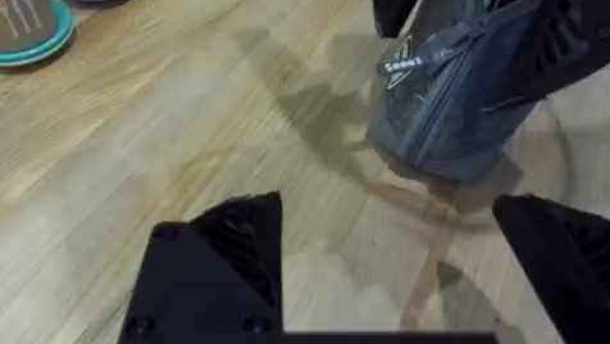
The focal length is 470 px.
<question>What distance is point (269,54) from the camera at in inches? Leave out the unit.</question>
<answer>14.4</answer>
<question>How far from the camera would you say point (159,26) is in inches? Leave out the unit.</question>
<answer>14.8</answer>
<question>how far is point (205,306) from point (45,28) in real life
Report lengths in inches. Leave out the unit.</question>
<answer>12.7</answer>
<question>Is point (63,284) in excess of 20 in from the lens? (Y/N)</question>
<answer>N.</answer>
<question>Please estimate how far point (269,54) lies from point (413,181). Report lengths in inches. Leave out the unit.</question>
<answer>6.0</answer>
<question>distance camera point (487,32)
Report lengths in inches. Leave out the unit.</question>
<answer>10.3</answer>
